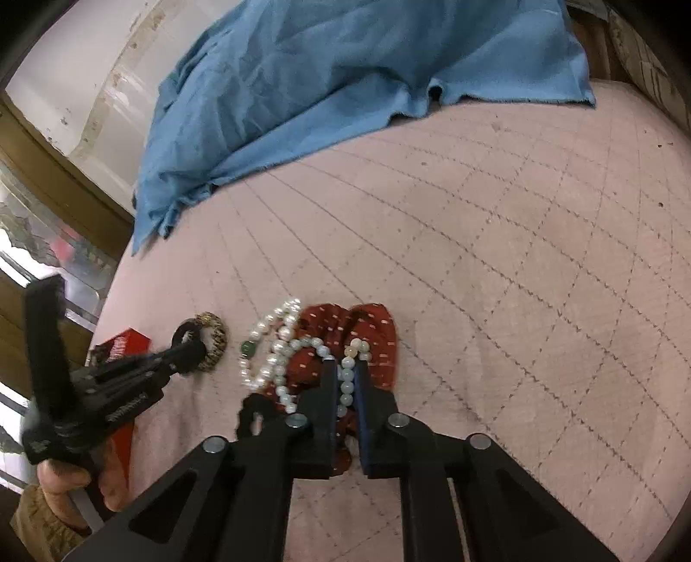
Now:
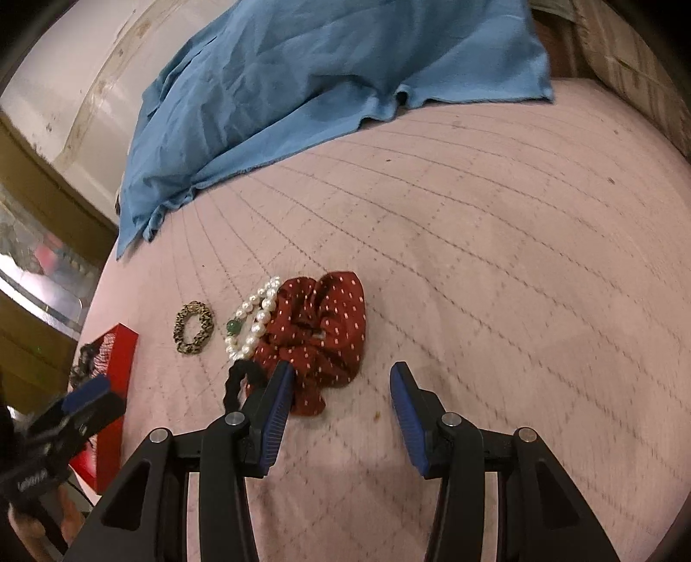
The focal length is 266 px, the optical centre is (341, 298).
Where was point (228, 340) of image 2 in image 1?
[242, 362]
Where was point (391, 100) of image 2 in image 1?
[424, 95]
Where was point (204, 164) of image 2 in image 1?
[222, 159]
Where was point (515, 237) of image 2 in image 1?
[568, 269]
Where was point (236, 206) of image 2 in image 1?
[254, 207]
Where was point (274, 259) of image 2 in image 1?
[295, 273]
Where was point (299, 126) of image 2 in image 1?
[323, 120]
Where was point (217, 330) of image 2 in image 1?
[230, 349]
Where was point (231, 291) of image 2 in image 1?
[246, 305]
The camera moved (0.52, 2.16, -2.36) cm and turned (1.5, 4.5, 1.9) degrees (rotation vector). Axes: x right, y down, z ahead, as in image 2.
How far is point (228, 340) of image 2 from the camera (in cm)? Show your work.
Same point in image 1: (242, 362)
Lens distortion: too large to triangulate
Estimated depth ~ 19.9 cm
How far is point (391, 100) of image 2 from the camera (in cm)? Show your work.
Same point in image 1: (424, 95)
Lens distortion: too large to triangulate
Estimated depth ~ 27.4 cm
